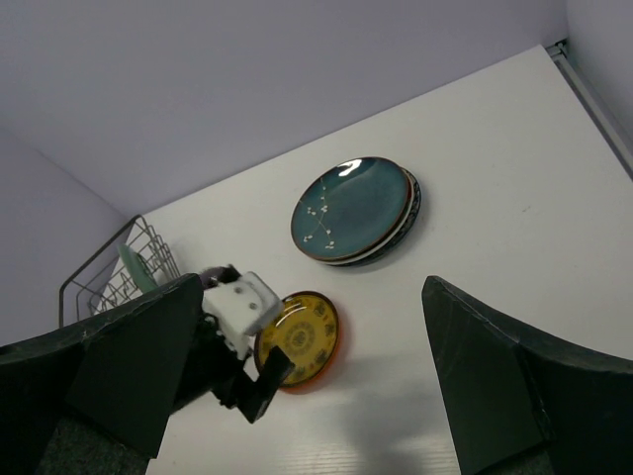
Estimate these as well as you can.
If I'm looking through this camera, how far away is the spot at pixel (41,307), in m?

Approximately 0.90 m.

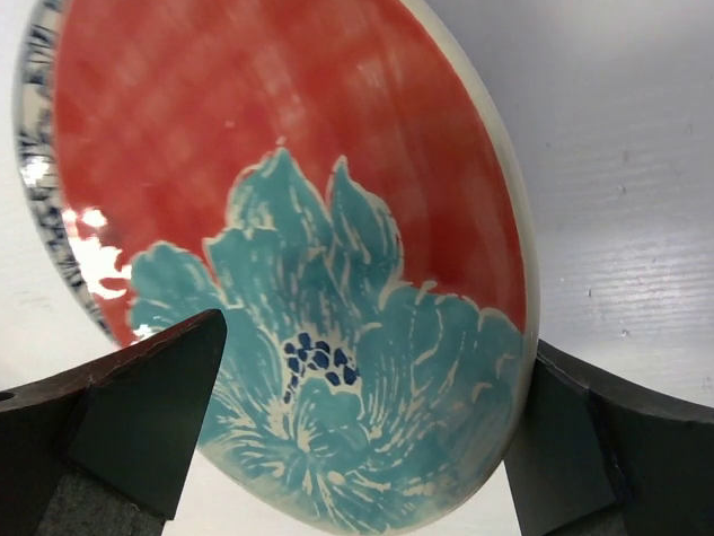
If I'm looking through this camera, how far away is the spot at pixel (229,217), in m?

Approximately 0.17 m.

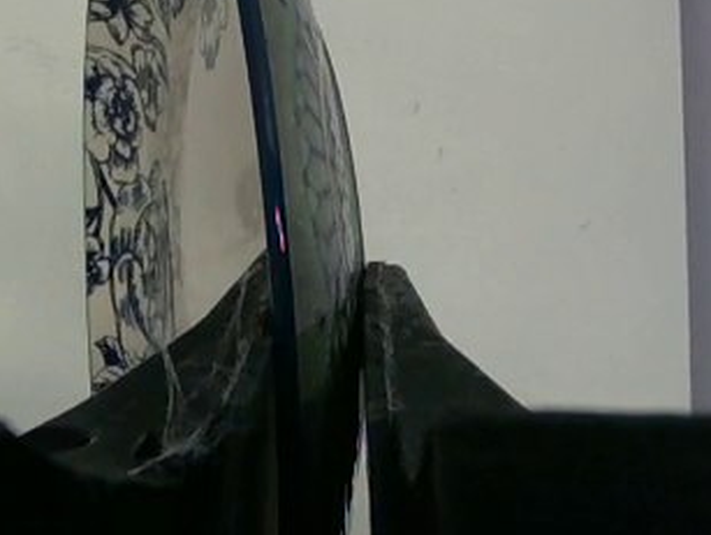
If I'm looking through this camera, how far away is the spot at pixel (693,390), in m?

Approximately 0.81 m.

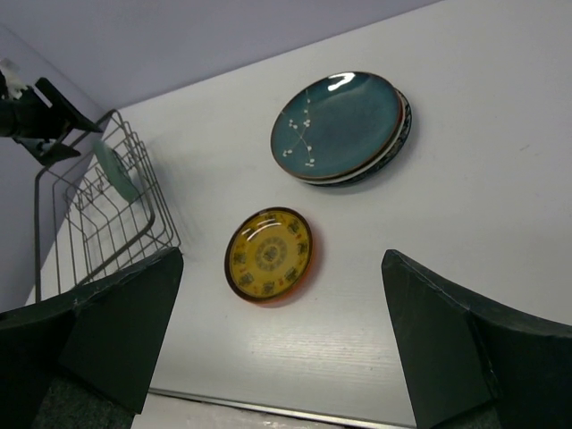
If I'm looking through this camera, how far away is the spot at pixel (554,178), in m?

Approximately 0.42 m.

